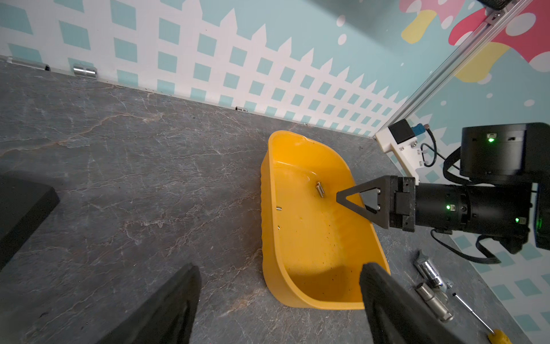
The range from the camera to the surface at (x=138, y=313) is 0.06 m.
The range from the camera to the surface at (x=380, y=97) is 0.61 m.
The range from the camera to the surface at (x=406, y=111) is 0.67 m.
